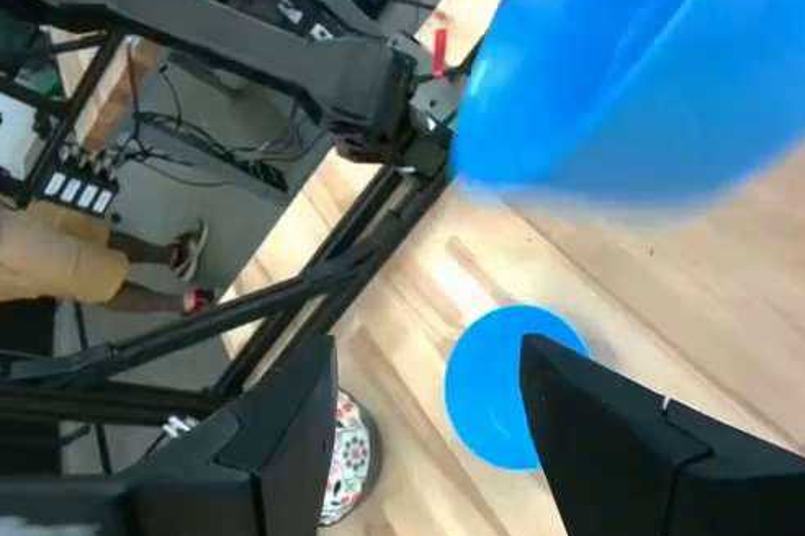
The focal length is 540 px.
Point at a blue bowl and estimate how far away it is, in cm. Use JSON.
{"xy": [481, 381], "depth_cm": 43.4}
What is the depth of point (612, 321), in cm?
40.2
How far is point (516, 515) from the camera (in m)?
0.408
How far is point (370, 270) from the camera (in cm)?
56.0
